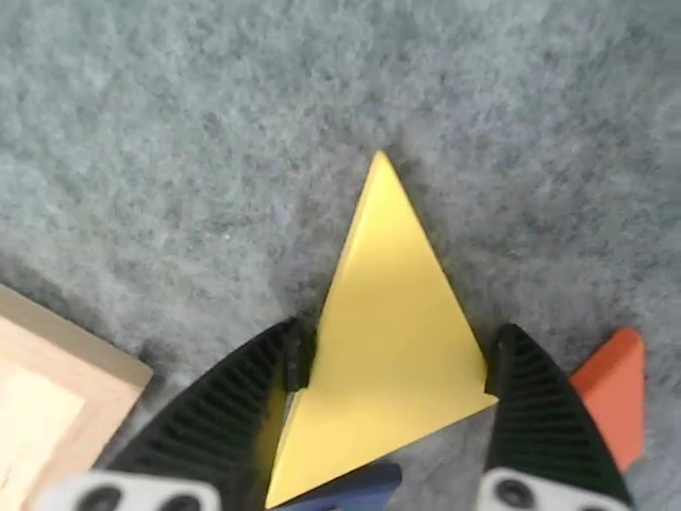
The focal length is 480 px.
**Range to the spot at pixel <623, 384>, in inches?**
It's about 4.5 inches away.

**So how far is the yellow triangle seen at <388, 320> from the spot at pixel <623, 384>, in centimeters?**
roughly 5.8 centimeters

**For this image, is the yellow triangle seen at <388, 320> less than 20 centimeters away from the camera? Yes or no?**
yes

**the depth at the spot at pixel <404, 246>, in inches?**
The spot at pixel <404, 246> sits about 4.0 inches away.

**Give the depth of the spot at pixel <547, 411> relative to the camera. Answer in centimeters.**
It's about 9.0 centimeters away.

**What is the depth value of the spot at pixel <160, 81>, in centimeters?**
About 9.8 centimeters from the camera.

